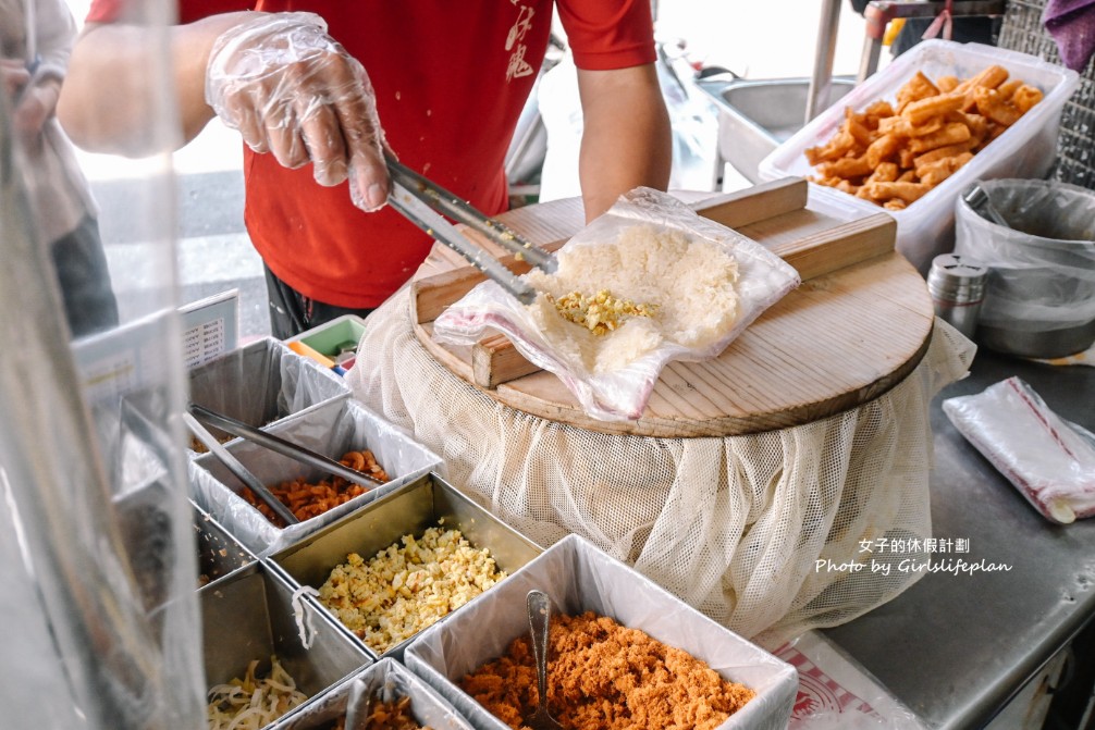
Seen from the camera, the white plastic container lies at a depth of 149.4 cm.
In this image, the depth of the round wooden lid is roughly 101.0 cm.
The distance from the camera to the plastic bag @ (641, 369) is 94.5 cm.
